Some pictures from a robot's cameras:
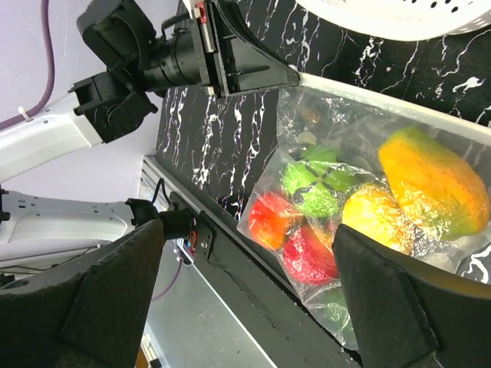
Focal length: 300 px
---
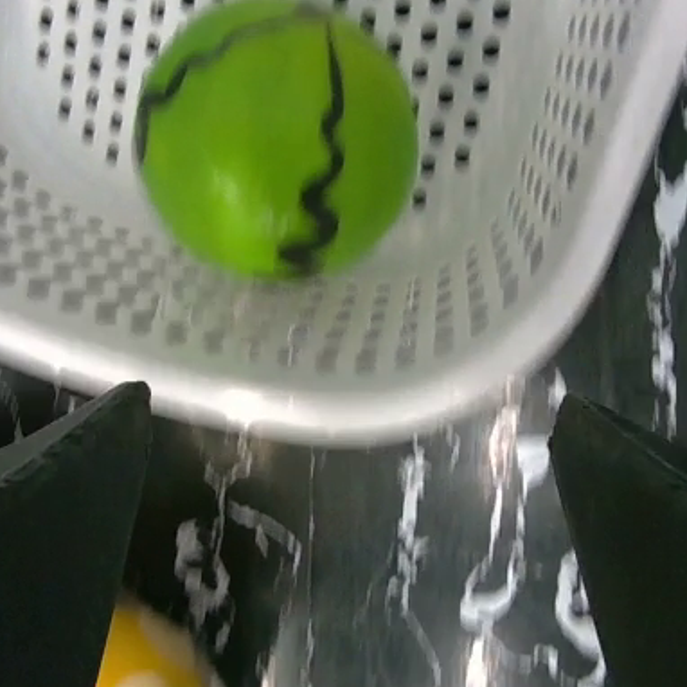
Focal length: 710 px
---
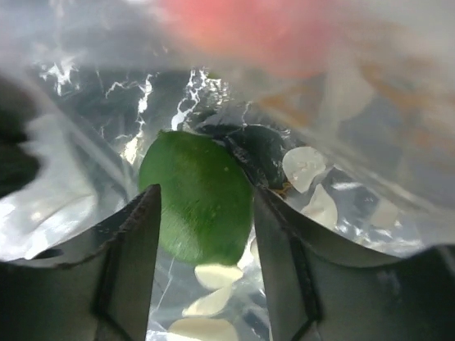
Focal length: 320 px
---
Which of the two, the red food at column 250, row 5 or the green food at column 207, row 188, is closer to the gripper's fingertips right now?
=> The green food.
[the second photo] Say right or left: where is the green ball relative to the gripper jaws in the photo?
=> Left.
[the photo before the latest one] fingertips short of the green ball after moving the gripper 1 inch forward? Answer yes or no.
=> Yes.
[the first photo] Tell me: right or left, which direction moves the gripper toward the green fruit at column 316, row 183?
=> Right.
